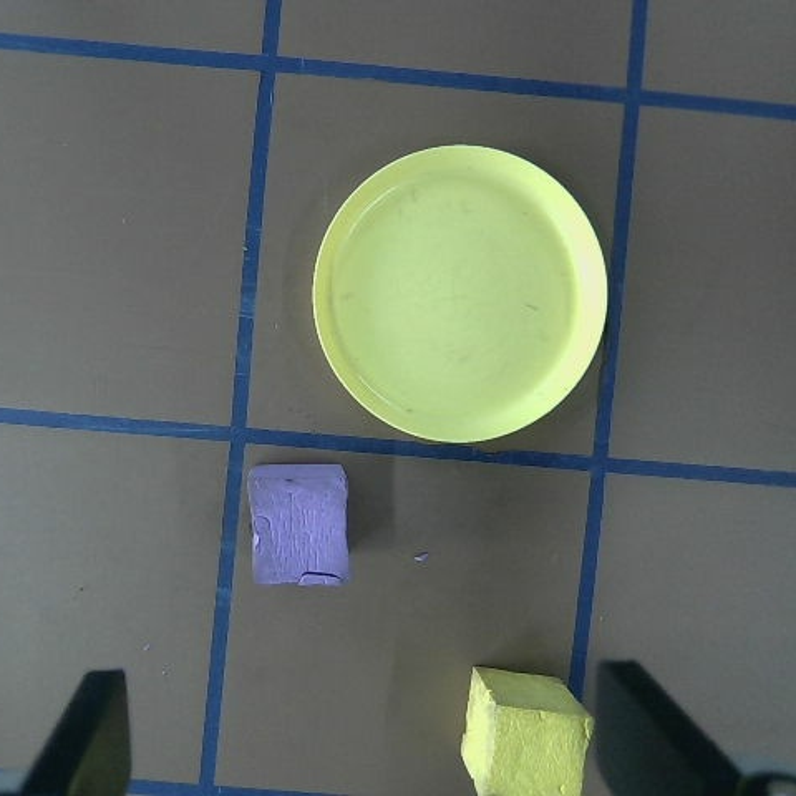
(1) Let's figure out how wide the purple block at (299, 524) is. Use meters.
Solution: around 0.059 m
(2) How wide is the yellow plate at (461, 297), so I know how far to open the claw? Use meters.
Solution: around 0.189 m
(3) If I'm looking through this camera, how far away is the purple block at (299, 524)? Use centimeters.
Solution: around 46.9 cm
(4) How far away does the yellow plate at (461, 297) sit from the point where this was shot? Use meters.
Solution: around 0.499 m
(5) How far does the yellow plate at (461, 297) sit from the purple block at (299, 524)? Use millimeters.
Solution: around 180 mm
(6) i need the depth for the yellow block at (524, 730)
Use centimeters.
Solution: around 45.0 cm
